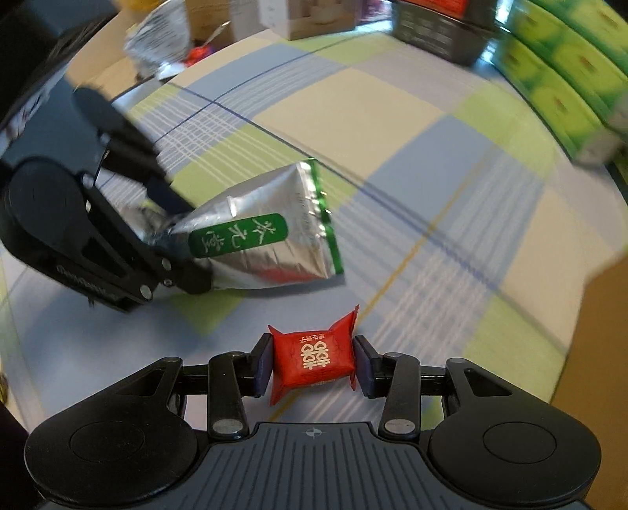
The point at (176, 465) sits 41 millimeters from the camera.
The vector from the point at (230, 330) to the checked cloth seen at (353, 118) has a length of 224 millimeters.
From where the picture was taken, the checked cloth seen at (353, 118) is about 259 millimeters away.
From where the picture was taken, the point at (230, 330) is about 176 millimeters away.
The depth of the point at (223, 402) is 66 millimeters.
